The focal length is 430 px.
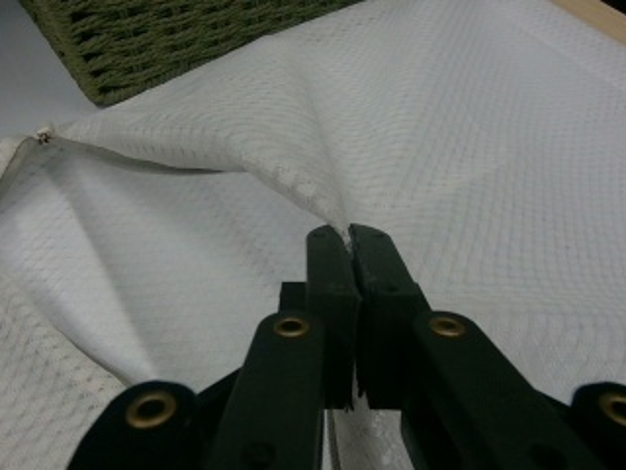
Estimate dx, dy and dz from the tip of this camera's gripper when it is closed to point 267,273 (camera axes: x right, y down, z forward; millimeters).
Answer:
(-30, 10, 98)

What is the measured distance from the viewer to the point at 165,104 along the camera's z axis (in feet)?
0.836

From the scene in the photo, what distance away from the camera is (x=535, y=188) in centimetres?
25.0

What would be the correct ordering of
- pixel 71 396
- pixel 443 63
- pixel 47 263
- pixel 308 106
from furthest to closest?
pixel 443 63 > pixel 308 106 > pixel 47 263 > pixel 71 396

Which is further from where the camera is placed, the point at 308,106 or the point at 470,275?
the point at 308,106

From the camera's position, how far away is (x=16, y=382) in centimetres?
17.0

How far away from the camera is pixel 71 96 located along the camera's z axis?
0.276 m

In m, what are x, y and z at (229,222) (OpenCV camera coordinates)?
(-0.044, -0.007, 0.225)

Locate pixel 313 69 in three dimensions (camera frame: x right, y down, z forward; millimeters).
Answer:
(1, -114, 294)

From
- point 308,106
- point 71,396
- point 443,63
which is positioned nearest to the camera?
point 71,396

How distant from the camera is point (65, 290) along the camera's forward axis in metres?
0.201

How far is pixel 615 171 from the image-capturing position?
0.262 m

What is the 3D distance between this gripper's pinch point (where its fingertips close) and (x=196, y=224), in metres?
0.131

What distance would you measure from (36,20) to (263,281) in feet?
0.870

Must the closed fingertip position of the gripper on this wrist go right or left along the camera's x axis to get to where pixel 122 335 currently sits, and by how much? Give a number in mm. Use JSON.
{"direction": "left", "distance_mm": 94}

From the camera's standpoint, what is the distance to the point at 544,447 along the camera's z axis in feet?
0.161

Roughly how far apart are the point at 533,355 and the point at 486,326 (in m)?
0.024

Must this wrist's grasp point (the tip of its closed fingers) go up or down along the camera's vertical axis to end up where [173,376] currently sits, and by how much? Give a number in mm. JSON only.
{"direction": "down", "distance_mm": 53}

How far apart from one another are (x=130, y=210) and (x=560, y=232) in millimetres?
235

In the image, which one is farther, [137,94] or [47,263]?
[137,94]

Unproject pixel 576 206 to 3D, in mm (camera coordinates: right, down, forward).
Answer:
(151, -16, 245)

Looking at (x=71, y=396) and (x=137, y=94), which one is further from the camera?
(x=137, y=94)

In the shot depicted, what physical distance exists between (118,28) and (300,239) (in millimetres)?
163

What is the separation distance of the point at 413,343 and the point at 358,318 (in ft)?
0.049

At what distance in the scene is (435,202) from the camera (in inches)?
9.47

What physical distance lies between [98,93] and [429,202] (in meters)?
0.212

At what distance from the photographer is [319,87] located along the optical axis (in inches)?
11.20
